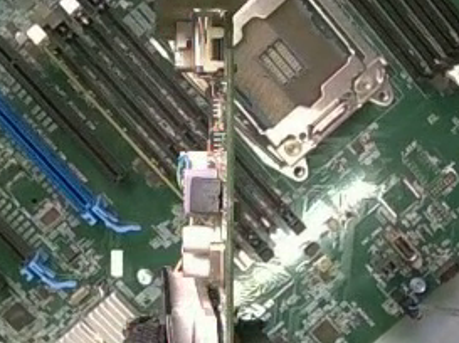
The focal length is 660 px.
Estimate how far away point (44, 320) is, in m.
0.334
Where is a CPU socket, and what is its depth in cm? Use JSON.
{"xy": [306, 69], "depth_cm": 32.1}
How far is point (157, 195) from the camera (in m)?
0.328
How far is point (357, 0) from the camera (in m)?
0.318
